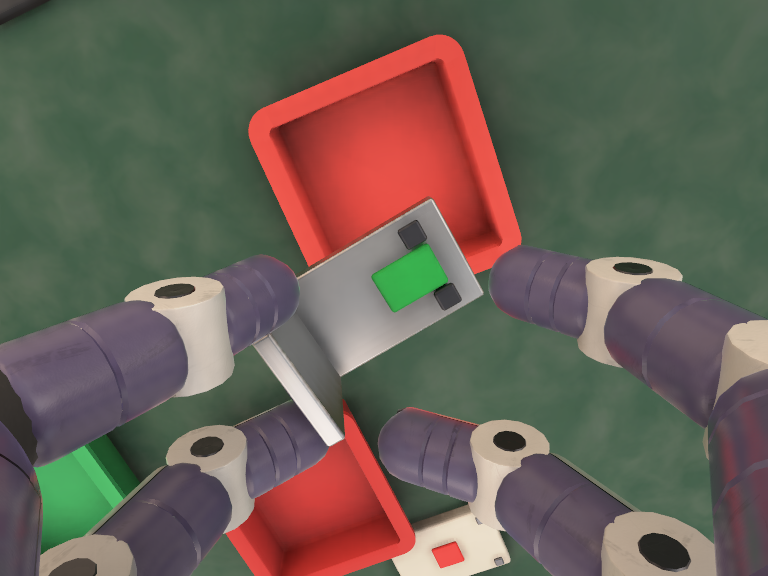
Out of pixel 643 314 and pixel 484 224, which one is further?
pixel 484 224

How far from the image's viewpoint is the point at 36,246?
396mm

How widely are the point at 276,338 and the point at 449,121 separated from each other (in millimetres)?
241

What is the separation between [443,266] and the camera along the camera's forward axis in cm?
23.1

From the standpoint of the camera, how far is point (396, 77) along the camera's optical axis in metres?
0.357

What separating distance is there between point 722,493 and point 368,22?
13.41 inches

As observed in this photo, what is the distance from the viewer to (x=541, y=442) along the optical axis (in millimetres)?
177

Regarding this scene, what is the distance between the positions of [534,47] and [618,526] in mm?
312

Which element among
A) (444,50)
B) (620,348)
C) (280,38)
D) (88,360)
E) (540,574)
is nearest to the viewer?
(88,360)

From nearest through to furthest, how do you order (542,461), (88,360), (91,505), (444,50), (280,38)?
(88,360) < (542,461) < (444,50) < (280,38) < (91,505)

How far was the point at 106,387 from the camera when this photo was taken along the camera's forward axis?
4.74 inches

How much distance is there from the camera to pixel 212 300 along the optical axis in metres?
0.143

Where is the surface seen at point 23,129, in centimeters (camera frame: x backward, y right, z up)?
(-36.8, -24.6, 10.8)

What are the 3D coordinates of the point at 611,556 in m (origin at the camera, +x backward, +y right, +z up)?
(-0.132, 0.056, -0.066)

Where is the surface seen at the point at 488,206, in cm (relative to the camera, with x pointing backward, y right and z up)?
(-36.4, 7.0, 5.5)

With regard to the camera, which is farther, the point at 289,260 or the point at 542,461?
the point at 289,260

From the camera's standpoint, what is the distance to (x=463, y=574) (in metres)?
0.497

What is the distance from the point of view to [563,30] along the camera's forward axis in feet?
1.161

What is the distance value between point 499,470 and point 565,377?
0.980 feet

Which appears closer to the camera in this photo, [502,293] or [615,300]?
[615,300]

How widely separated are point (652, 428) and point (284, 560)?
13.52 inches

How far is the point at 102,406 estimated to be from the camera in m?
0.120

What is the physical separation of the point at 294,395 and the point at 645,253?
323 mm
